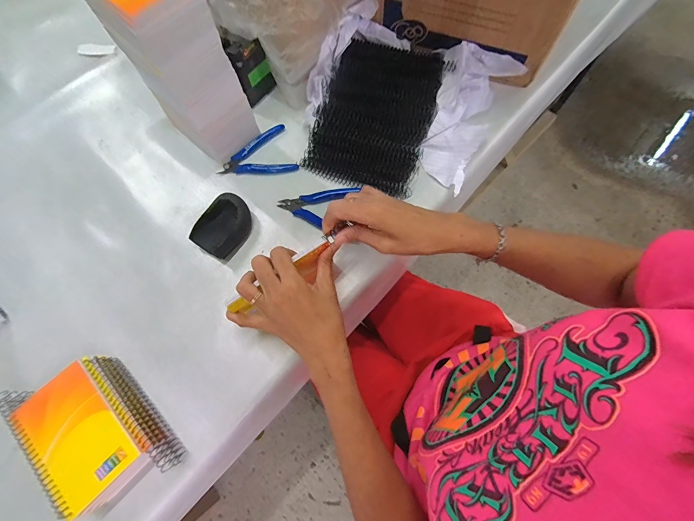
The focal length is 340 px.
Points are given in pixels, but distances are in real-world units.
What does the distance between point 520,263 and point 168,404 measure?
43.1 cm

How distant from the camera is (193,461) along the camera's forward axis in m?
0.375

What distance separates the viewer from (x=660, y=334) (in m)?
0.219

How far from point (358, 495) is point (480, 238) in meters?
0.286

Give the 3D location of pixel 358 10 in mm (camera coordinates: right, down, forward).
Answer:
(16, -363, 487)

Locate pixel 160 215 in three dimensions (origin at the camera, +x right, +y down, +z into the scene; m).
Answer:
(-0.269, -0.064, 0.483)

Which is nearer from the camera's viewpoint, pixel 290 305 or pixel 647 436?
pixel 647 436

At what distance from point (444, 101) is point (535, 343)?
0.362m

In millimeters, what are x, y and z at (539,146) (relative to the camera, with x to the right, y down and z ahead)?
(784, -463, 1364)

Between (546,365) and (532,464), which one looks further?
(546,365)

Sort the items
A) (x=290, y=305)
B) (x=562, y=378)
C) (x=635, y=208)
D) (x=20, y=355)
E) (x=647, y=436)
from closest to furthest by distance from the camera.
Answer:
1. (x=647, y=436)
2. (x=562, y=378)
3. (x=290, y=305)
4. (x=20, y=355)
5. (x=635, y=208)

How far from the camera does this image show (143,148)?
52.4cm

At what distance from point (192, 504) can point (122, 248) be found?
334 mm

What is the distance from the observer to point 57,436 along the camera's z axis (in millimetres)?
346

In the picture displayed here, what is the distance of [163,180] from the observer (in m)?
0.502

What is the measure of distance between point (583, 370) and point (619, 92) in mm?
1679

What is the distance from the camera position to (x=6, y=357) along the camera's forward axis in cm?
41.5

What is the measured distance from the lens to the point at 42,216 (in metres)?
0.480

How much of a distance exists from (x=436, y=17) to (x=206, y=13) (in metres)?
0.331

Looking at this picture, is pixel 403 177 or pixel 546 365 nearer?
pixel 546 365

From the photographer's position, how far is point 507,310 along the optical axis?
1.112 meters

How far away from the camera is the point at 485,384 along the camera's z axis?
0.312 metres

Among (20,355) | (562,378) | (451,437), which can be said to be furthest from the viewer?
(20,355)
